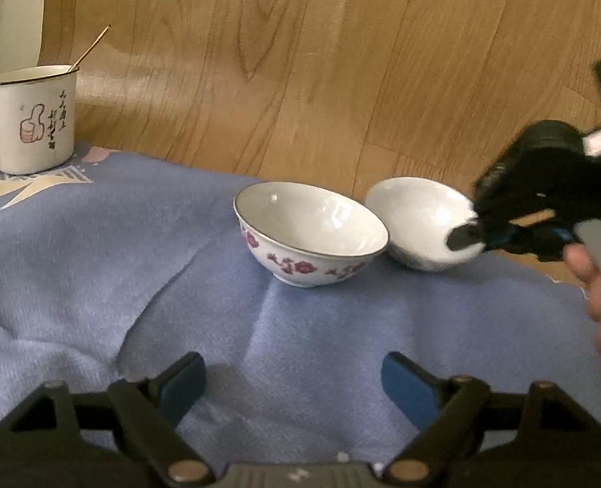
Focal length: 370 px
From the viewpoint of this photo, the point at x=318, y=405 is 15.3 centimetres away.
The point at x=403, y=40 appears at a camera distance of 30.7 centimetres.
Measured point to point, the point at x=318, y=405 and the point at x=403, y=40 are 31.7 centimetres apart.
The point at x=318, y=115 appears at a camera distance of 35.7 centimetres.
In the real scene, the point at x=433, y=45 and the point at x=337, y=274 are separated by 25.3 centimetres, point to point.
